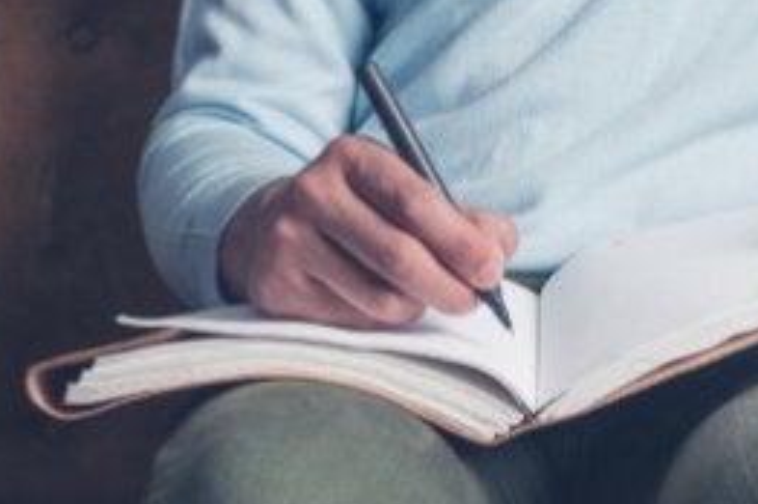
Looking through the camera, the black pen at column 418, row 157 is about 4.1 feet away.
